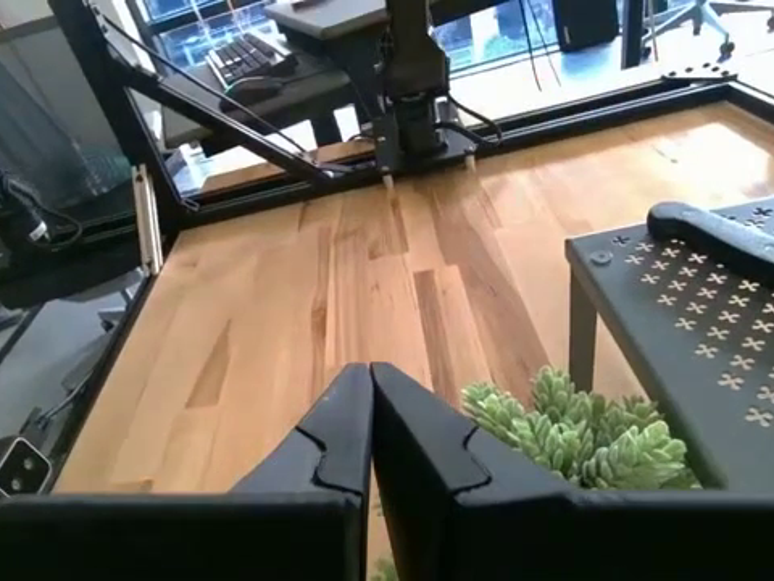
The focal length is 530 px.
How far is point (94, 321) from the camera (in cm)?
234.5
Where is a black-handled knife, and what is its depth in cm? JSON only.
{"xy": [769, 260], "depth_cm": 21.0}
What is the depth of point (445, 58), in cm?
61.1
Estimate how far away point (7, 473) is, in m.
0.39
